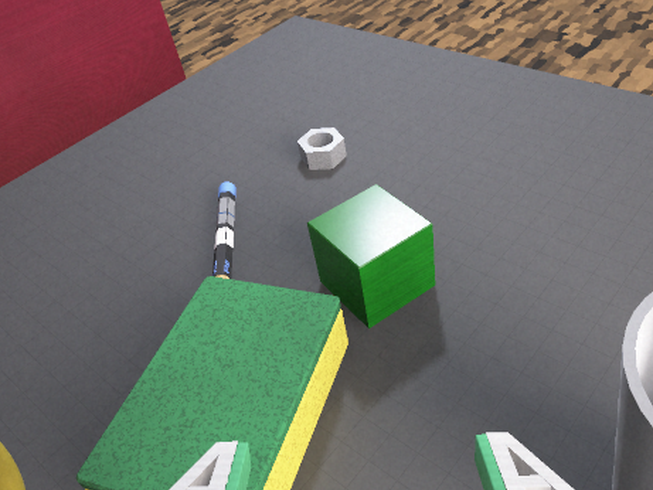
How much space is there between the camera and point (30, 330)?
31.6 centimetres

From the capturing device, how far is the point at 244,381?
233 millimetres

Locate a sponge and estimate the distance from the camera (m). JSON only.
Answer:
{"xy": [224, 392], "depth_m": 0.231}

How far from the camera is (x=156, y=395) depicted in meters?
0.235

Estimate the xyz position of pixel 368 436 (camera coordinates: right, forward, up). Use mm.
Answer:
(17, 242, -77)

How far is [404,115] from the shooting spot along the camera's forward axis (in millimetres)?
413

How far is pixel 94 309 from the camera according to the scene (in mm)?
321

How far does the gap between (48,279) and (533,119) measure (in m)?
0.305

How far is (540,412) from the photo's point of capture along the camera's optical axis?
0.238 m

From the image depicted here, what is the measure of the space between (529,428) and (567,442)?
0.014m

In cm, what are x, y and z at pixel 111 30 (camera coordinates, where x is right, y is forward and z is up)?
(-24.0, 69.3, 23.9)

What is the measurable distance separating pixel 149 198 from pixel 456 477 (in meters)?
0.254

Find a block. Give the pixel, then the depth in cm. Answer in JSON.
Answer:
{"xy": [373, 254], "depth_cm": 26.0}

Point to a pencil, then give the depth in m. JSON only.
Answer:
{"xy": [224, 231], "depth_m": 0.336}

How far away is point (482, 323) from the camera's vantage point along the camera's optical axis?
0.901 ft

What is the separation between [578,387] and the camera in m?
0.244

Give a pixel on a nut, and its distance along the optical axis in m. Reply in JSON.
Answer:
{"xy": [322, 155], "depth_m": 0.374}
